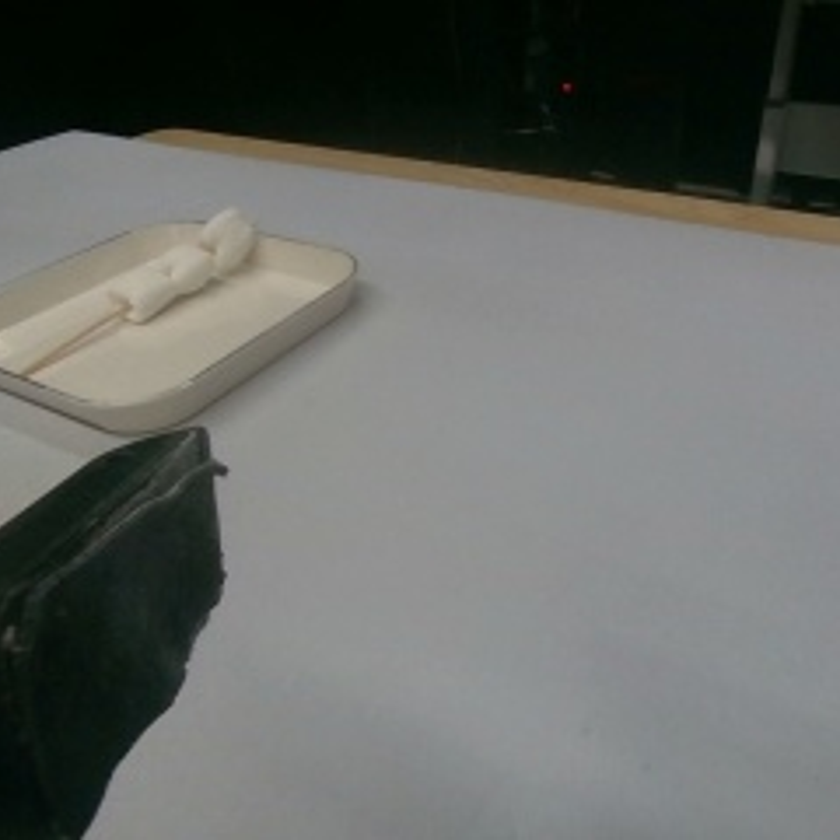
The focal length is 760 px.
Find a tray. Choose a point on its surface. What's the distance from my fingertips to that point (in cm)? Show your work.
Where the fingertips would meet: at (556, 463), depth: about 11.2 cm
Tray: at (155, 369), depth: about 32.4 cm
Forward = object depth - fingertip depth = 32.4 - 11.2 = 21.2 cm
Right of the fingertips: about -15.4 cm
Down from the fingertips: about -2.8 cm
Total distance = sqrt(forward^2 + right^2 + down^2) = sqrt(21.2^2 + (-15.4)^2 + (-2.8)^2) = 26.4 cm
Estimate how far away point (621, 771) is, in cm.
17.5
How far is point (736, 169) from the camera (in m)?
1.770
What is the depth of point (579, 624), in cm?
20.9
